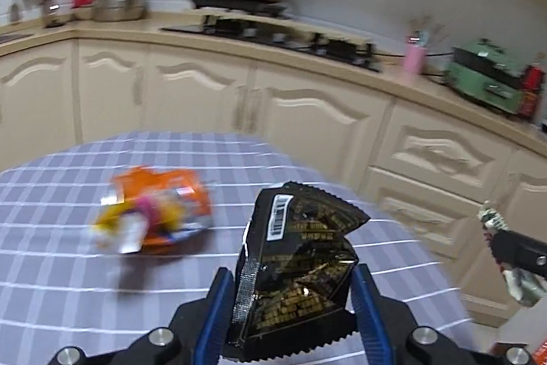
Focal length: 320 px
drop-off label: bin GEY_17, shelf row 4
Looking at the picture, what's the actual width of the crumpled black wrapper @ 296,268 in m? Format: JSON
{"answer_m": 0.044}
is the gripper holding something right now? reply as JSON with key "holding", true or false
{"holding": true}
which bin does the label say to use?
The label says bin GEY_17.
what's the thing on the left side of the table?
It's a crumpled, shiny packet, mostly orange with some yellow and pink.
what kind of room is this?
It's a kitchen with cream cabinets and a countertop.
